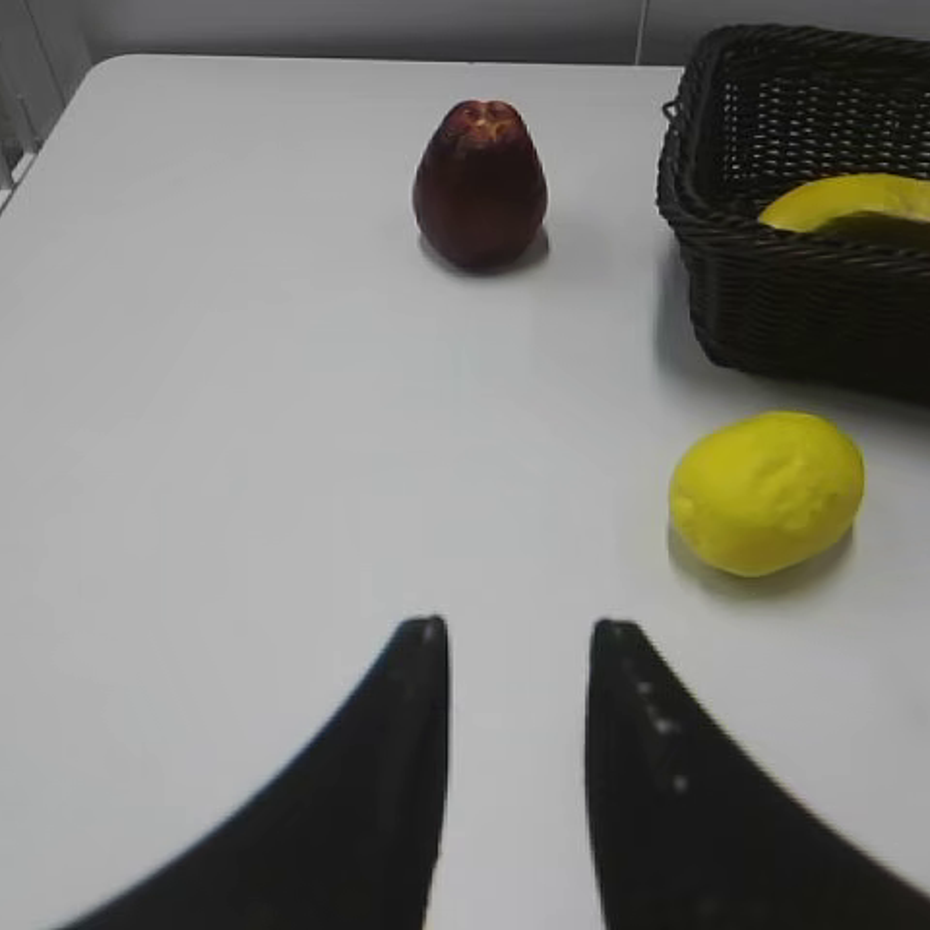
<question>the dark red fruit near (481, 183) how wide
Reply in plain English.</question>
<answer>That'd be about 2.6 in.</answer>
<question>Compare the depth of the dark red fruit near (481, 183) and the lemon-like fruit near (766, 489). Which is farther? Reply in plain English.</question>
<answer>the dark red fruit</answer>
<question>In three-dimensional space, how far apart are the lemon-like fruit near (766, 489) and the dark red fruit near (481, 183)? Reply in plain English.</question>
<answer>I'd say 8.4 in.</answer>
